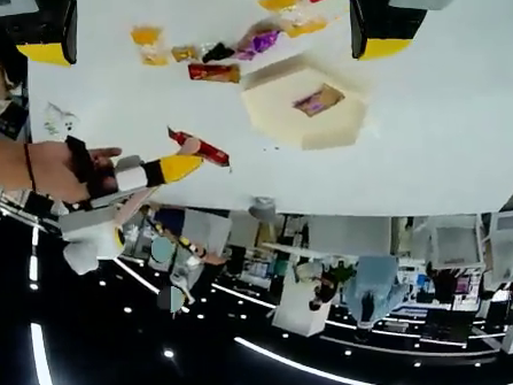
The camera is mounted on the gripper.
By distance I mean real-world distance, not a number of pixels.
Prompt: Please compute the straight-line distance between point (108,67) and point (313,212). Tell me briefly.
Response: Estimated: 0.562 metres.

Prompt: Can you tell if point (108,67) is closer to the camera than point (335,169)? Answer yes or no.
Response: Yes.

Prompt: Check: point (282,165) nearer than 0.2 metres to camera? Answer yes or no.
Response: No.

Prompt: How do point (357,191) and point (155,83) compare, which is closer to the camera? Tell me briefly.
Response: Closer: point (155,83)

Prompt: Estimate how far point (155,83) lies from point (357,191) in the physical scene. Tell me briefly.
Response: 0.447 metres or so.

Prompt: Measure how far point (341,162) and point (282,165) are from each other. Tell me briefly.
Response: Roughly 0.109 metres in a straight line.

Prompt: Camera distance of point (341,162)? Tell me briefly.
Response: 0.422 metres, roughly.

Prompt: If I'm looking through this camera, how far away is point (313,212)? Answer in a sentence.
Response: I'd say 0.633 metres.

